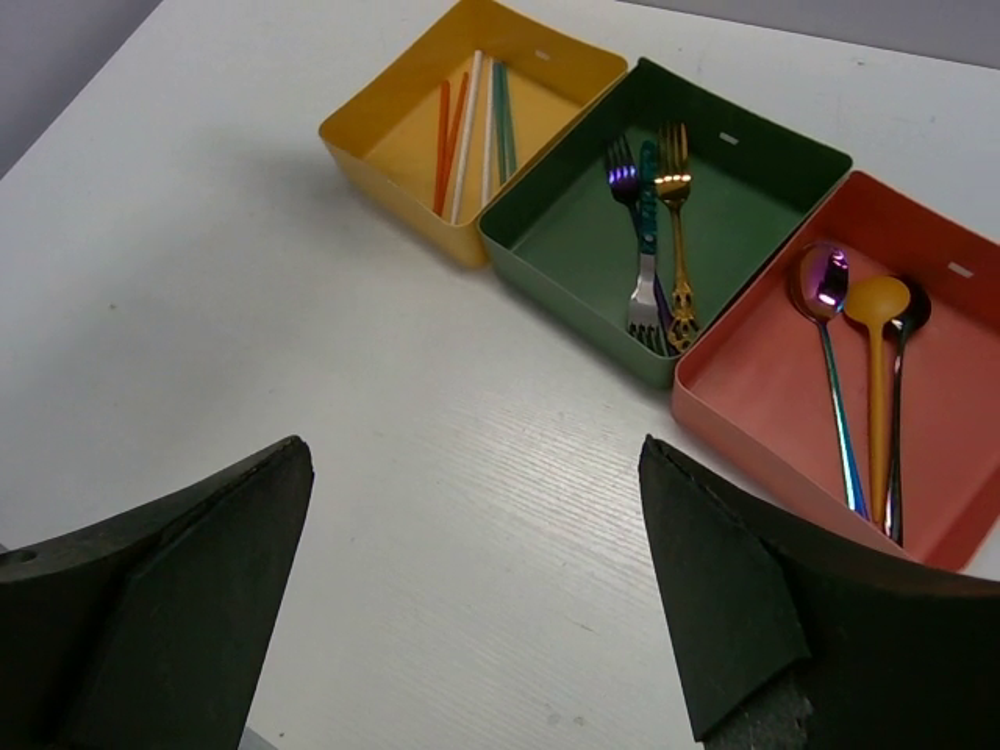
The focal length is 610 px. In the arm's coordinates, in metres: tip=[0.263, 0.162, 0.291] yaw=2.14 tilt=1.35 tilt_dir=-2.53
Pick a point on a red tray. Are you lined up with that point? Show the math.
Red tray: pixel (764, 377)
Where the gripper would land if lowered vertically: (566, 595)
Offset right in the picture ~ 0.145 m
Offset up in the picture ~ 0.141 m
Picture right, in the arm's axes = (cos(yaw), sin(yaw)) = (cos(2.14), sin(2.14)) = (-0.539, 0.842)
Picture up, in the arm's axes = (-sin(yaw), cos(yaw)) = (-0.842, -0.539)
Move = offset right * picture right + offset up * picture up = 0.145 * (-0.539, 0.842) + 0.141 * (-0.842, -0.539) = (-0.197, 0.046) m
Target = tip + move = (0.263, 0.162) + (-0.197, 0.046) = (0.066, 0.208) m
Length of the move = sqrt((-0.197)**2 + 0.046**2) = 0.202 m
Lined up (within 0.02 m)? 0.202 >= 0.02, so no
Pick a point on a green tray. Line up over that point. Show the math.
Green tray: pixel (750, 202)
Where the gripper would land if lowered vertically: (566, 595)
Offset right in the picture ~ 0.160 m
Offset up in the picture ~ 0.293 m
Picture right, in the arm's axes = (cos(yaw), sin(yaw)) = (cos(2.14), sin(2.14)) = (-0.539, 0.842)
Picture up, in the arm's axes = (-sin(yaw), cos(yaw)) = (-0.842, -0.539)
Move = offset right * picture right + offset up * picture up = 0.160 * (-0.539, 0.842) + 0.293 * (-0.842, -0.539) = (-0.333, -0.023) m
Target = tip + move = (0.263, 0.162) + (-0.333, -0.023) = (-0.070, 0.139) m
Length of the move = sqrt((-0.333)**2 + (-0.023)**2) = 0.334 m
Lined up to begin with (within 0.02 m)? 0.334 >= 0.02, so no
